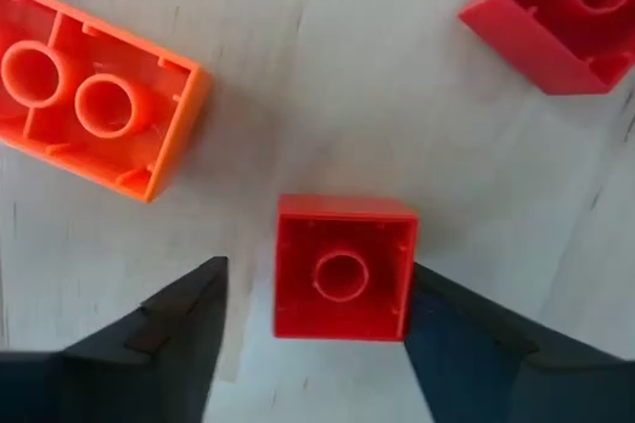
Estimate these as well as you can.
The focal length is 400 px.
the small orange studded plastic brick at (x=7, y=63) camera depth (centimetres) = 8.2
alignment offset from the gripper axis to the small orange studded plastic brick at (x=7, y=63) (centimetres) = left by 6.7 and up by 5.6
depth of the red block at (x=346, y=236) (centimetres) = 9.9
the red block at (x=346, y=236) horizontal offset from tool tip (centimetres) = right by 0.7
